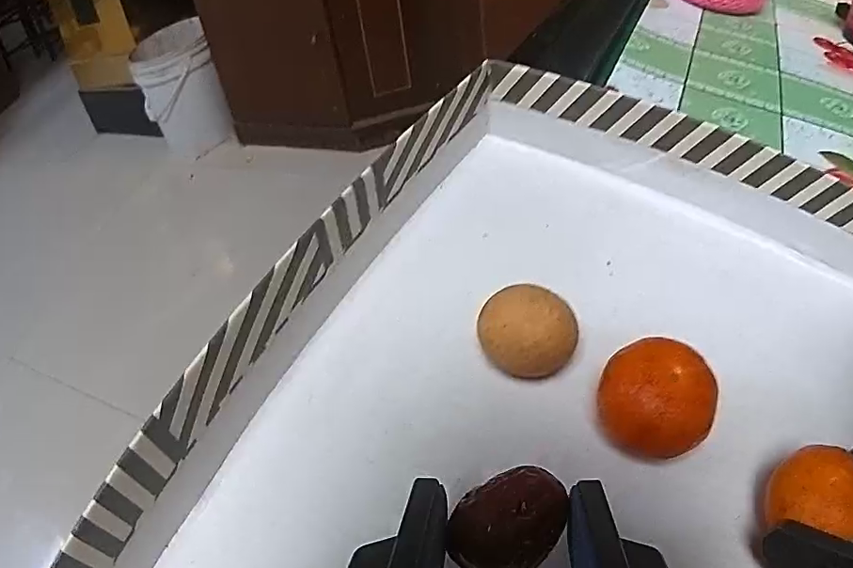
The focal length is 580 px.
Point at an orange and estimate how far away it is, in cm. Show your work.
Location: (655, 398)
Edges: (657, 337), (657, 458)
Size in the image = 458 − 337 = 121 px
Real size ≈ 3.1 cm
Distance = focal length × real size / size in the image = 580 × 3.1 / 121 = 14.9 cm
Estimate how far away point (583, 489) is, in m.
0.115
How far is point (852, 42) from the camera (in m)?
0.354
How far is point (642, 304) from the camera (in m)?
0.189
